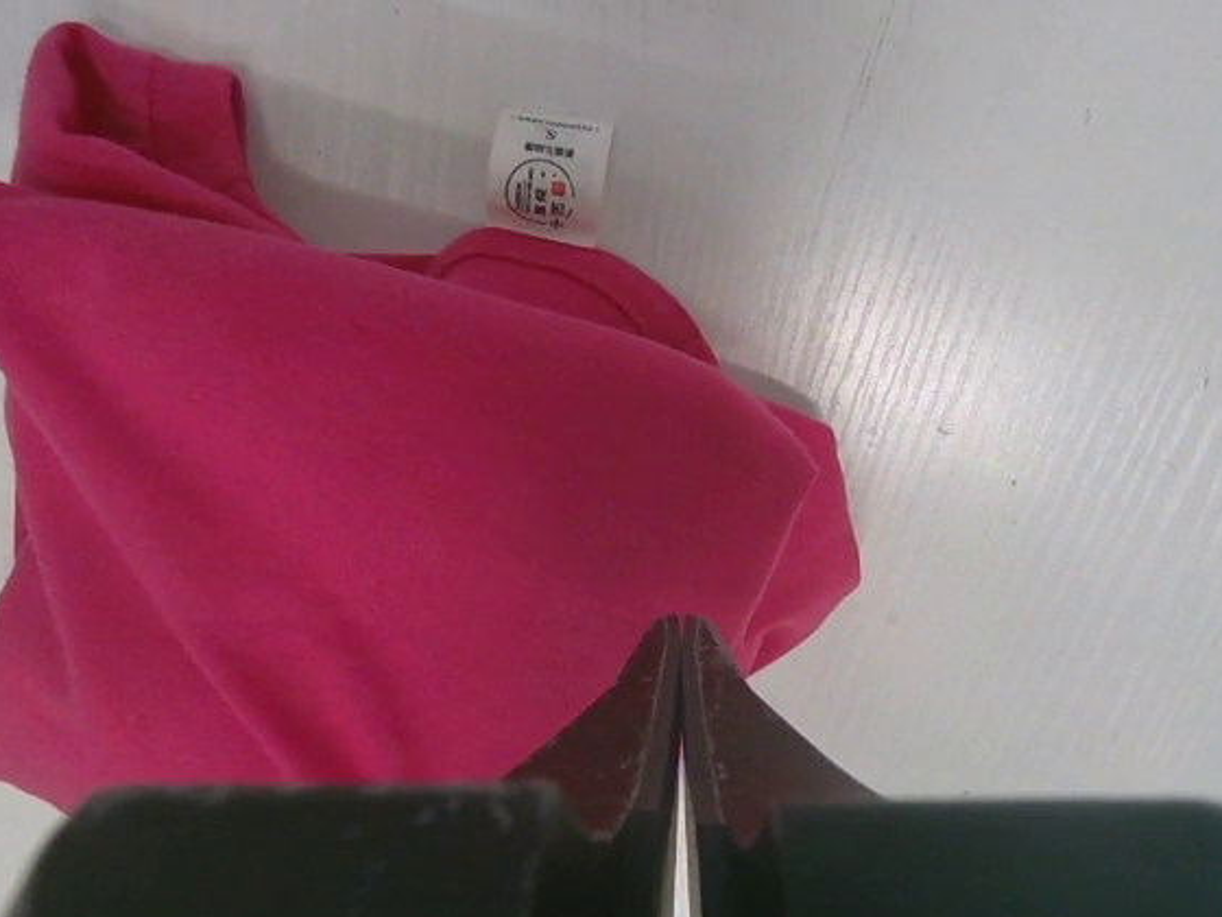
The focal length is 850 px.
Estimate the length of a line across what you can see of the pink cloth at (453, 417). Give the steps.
Real size: about 16.6 cm
Edge pixels: (9, 417), (799, 417)
Size in pixels = 799 - 9 = 790 px
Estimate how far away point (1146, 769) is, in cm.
24.9
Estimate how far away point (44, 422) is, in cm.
15.5
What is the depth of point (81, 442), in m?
0.156
